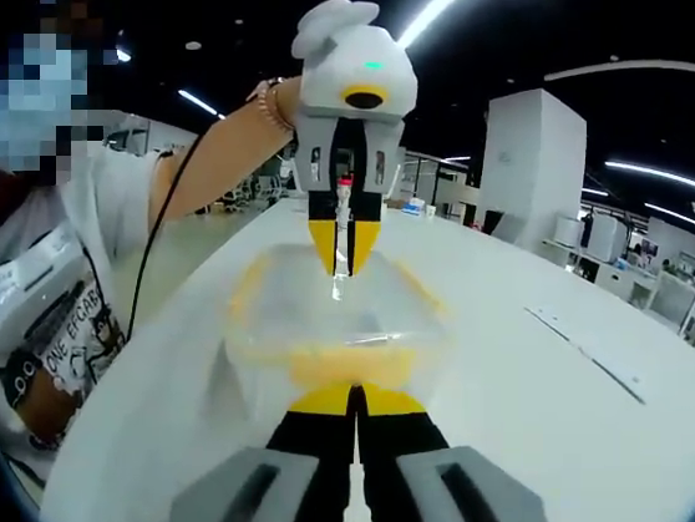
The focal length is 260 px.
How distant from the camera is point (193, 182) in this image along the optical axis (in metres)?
0.26

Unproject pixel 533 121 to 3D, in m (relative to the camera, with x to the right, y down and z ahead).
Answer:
(2.070, -1.615, 2.108)

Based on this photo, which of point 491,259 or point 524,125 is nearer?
point 491,259

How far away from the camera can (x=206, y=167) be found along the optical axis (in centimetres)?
25.2

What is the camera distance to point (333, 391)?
0.10m

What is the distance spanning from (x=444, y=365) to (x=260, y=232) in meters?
0.61

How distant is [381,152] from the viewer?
0.625 feet

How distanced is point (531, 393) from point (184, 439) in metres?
0.29

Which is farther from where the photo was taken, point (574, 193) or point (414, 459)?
point (574, 193)

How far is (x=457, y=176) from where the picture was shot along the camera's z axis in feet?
16.46

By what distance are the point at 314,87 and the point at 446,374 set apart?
10.05 inches

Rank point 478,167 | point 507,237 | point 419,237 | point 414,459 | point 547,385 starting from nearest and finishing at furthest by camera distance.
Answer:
point 414,459 → point 547,385 → point 419,237 → point 507,237 → point 478,167

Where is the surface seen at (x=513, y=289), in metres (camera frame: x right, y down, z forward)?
(0.353, 0.058, 0.479)

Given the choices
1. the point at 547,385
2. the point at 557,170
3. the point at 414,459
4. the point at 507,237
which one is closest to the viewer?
the point at 414,459

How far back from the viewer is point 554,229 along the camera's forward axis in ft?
7.70

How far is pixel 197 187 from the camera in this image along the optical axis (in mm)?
265

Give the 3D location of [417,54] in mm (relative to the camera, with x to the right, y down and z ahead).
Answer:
(800, -2482, 2338)

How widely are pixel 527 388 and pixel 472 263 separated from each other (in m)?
0.49

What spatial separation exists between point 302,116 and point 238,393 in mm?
214

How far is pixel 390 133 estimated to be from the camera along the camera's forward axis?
18.6 cm

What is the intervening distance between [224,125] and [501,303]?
48.3 centimetres

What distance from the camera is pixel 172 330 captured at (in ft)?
0.74
